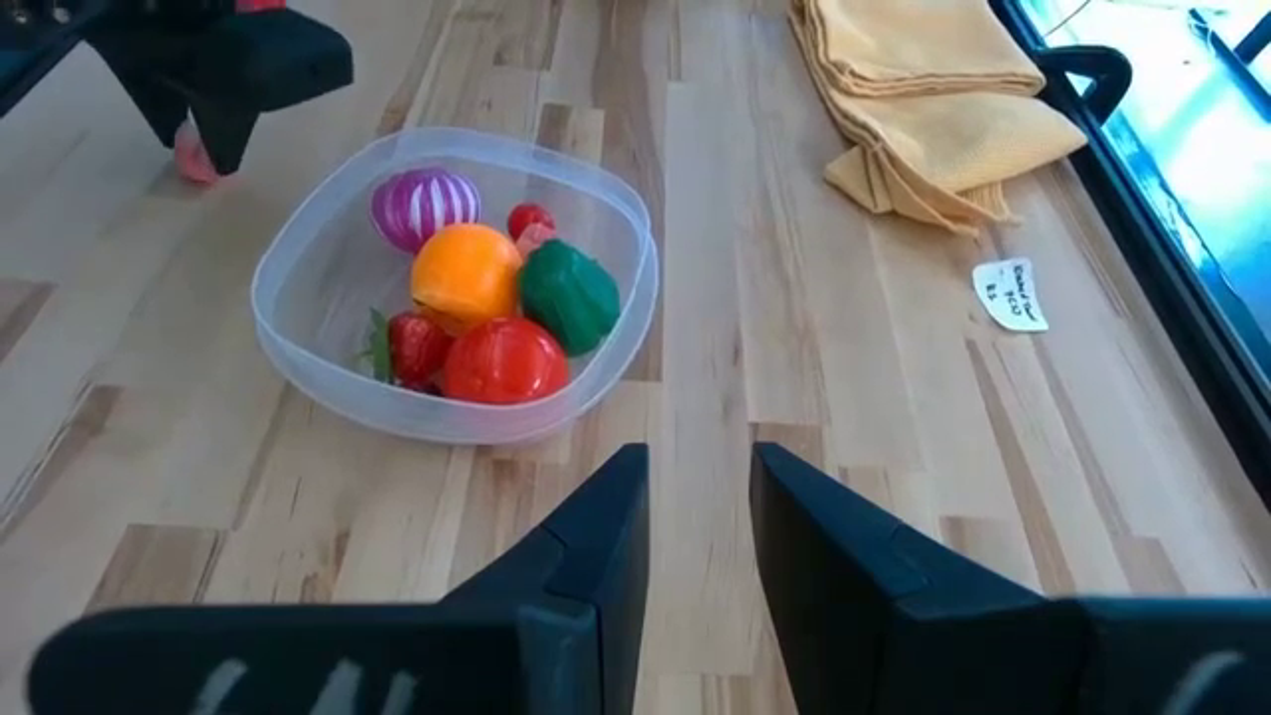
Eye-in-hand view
If the robot picked up the red tomato @ (505,364) and set it down at the small white tag, would the object move farther from the camera or closer to the camera?
Farther.
Can you confirm whether the red tomato @ (505,364) is narrower than 90 mm? Reply YES or NO.
YES.
In this wrist-camera shot, is the red tomato @ (505,364) to the right or the left of the small white tag?
Left.
